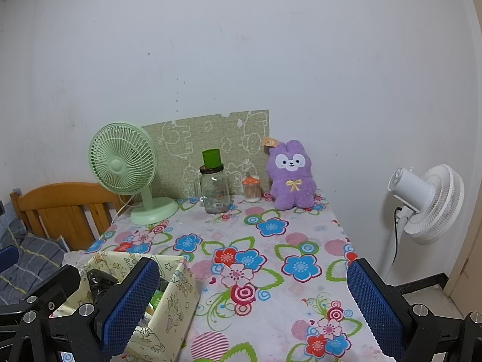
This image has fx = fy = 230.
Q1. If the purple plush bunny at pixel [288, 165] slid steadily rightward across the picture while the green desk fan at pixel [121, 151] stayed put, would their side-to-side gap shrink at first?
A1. no

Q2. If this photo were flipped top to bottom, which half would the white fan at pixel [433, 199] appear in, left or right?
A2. right

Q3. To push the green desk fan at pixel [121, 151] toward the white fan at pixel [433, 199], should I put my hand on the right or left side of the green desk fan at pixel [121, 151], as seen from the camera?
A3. left

